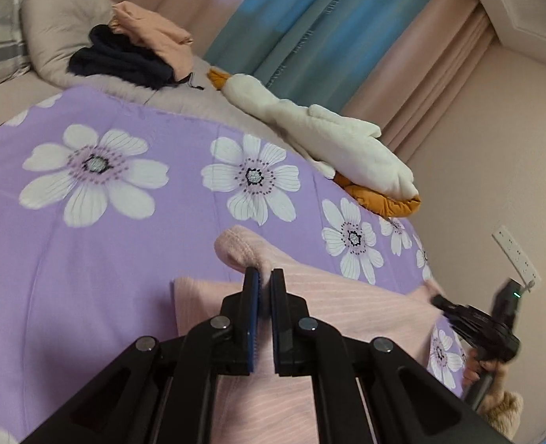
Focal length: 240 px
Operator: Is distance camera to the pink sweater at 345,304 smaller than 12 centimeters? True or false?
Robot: False.
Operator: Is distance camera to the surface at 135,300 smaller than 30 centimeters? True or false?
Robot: True.
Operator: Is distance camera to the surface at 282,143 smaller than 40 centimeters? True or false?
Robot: False.
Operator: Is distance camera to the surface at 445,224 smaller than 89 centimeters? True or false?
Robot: False.
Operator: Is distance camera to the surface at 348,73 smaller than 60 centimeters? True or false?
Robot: False.
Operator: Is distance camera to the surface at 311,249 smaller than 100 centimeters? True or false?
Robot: True.
